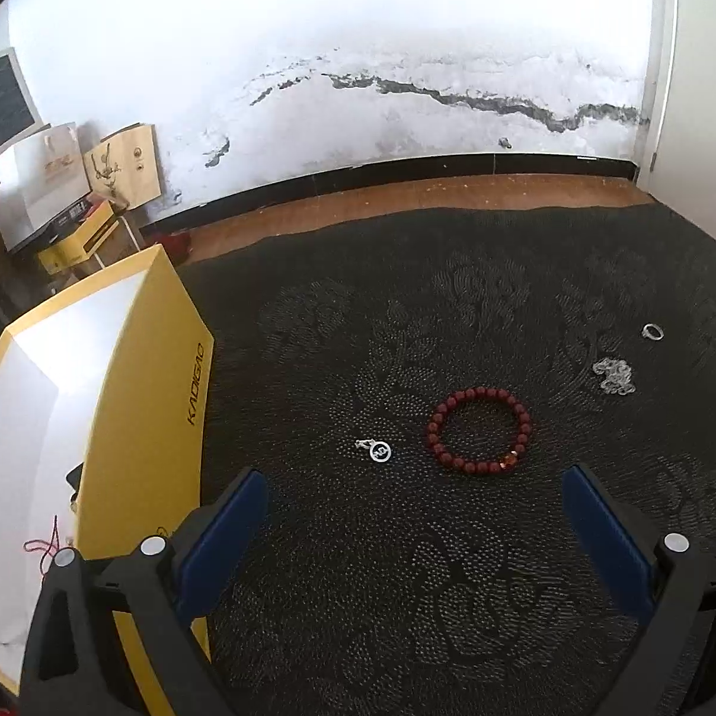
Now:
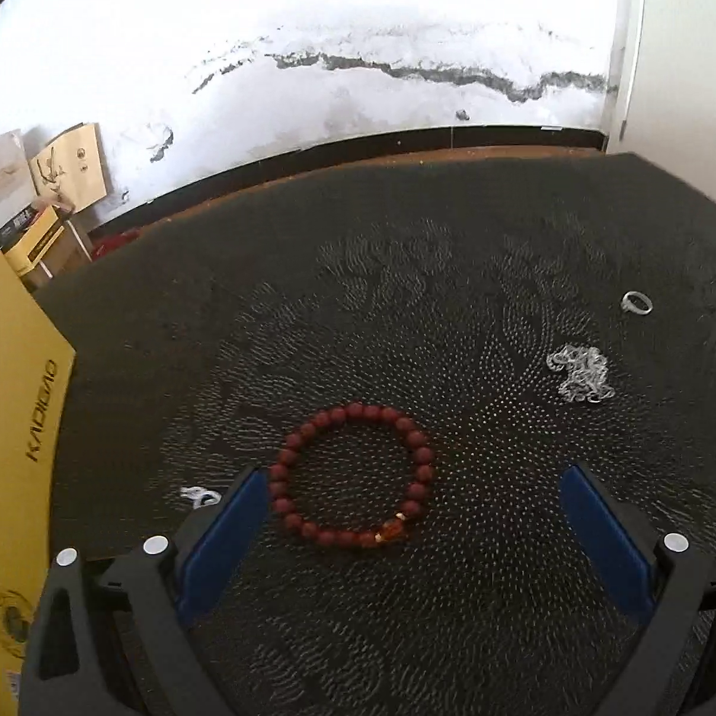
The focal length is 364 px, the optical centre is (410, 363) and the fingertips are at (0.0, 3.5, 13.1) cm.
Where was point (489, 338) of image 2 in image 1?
[558, 351]
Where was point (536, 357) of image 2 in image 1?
[587, 365]
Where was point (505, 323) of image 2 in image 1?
[567, 342]
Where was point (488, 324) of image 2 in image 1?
[555, 342]
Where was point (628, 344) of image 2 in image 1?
[645, 359]
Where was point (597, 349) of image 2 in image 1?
[625, 362]
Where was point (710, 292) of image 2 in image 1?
[709, 326]
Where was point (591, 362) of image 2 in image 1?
[621, 369]
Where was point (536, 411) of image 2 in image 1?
[587, 396]
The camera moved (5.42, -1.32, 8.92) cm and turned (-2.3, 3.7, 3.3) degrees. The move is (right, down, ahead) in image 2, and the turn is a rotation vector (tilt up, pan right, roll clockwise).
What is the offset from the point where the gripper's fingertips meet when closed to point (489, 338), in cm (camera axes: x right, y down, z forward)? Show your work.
Match in image 1: (558, 351)
Lens distortion: too large to triangulate
Depth by eye ≈ 17.8 cm
Right of the camera ≈ 4.0 cm
Down from the camera ≈ -1.3 cm
From the fingertips = (right, down, depth) - fingertips = (4.0, -1.3, 17.8) - (0.0, 3.5, 13.1) = (4.0, -4.8, 4.7) cm
Between the fingers? no
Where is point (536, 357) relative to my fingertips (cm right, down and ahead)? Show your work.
Match in image 1: (587, 365)
Lens distortion: too large to triangulate
Depth by eye ≈ 17.1 cm
Right of the camera ≈ 6.2 cm
Down from the camera ≈ -0.3 cm
From the fingertips = (right, down, depth) - fingertips = (6.2, -0.3, 17.1) - (0.0, 3.5, 13.1) = (6.2, -3.8, 4.0) cm
Between the fingers? no
